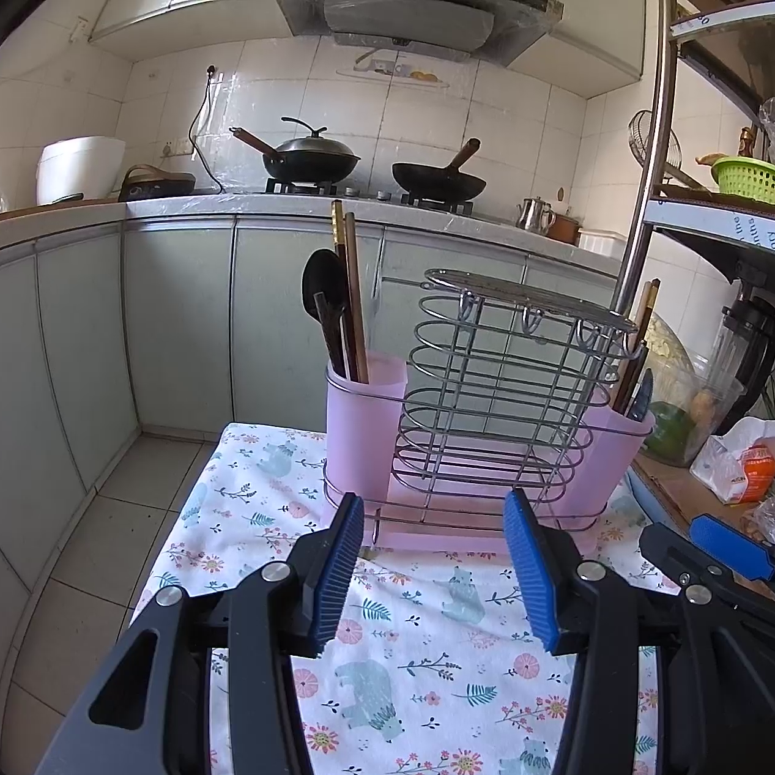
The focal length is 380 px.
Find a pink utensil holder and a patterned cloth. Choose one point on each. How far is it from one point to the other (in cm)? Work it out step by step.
Pink utensil holder: pixel (363, 412), depth ≈ 25.3 cm
Patterned cloth: pixel (433, 689), depth ≈ 21.0 cm
Difference in the image plane ≈ 20.0 cm
Depth difference = 25.3 − 21.0 = 4.3 cm
Straight-line distance = √(difference in the image plane² + depth difference²) = √(20.0² + 4.3²) = 20.5 cm
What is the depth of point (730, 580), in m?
0.09
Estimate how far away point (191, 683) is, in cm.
4.6
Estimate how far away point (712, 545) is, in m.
0.15
